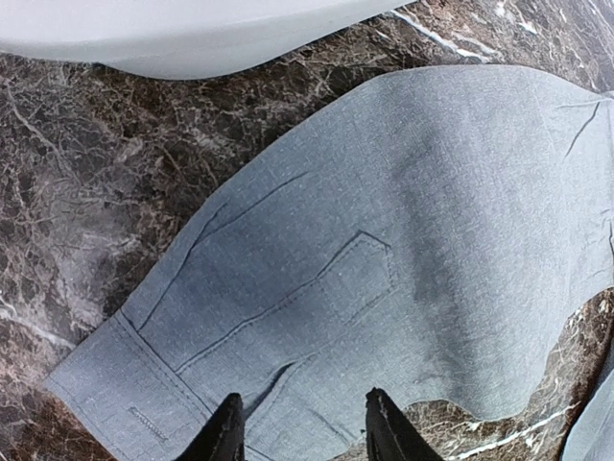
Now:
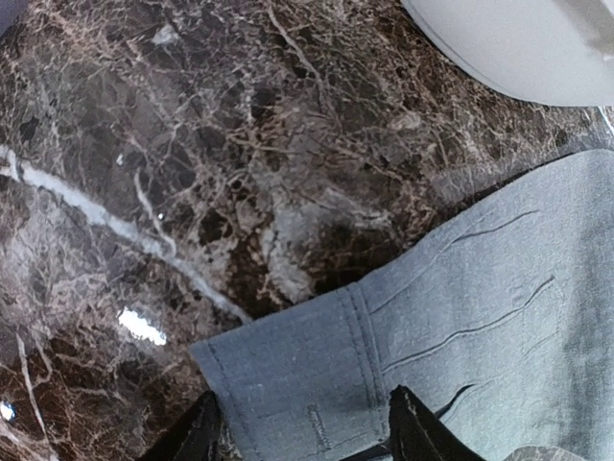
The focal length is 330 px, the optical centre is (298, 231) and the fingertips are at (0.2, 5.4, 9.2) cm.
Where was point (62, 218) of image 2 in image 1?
out of view
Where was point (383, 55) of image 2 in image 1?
[99, 99]
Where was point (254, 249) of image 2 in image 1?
[56, 296]
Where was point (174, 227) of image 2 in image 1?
[9, 296]
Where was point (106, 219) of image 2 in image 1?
out of view
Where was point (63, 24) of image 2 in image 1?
out of view
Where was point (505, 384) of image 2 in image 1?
[335, 355]
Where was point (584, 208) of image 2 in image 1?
[387, 143]
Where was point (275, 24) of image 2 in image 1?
[20, 118]
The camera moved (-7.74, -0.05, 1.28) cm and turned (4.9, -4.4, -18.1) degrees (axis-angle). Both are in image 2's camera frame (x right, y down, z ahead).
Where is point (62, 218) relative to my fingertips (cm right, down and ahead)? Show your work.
Same point in image 1: out of view, so can't triangulate
Estimated depth ≈ 8.4 cm
Right of the camera ≈ -7.3 cm
Down from the camera ≈ -0.4 cm
Offset = (right, down, depth) - fingertips = (-7.3, -0.4, 8.4) - (0.2, 5.4, 9.2) = (-7.5, -5.8, -0.8) cm
Between the fingers? no
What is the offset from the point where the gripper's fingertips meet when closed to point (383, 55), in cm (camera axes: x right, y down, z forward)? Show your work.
Same point in image 1: (99, 99)
Lens distortion: too large to triangulate
Estimated depth ≈ 9.8 cm
Right of the camera ≈ 2.9 cm
Down from the camera ≈ -5.9 cm
Offset = (right, down, depth) - fingertips = (2.9, -5.9, 9.8) - (0.2, 5.4, 9.2) = (2.7, -11.3, 0.6) cm
Between the fingers? no
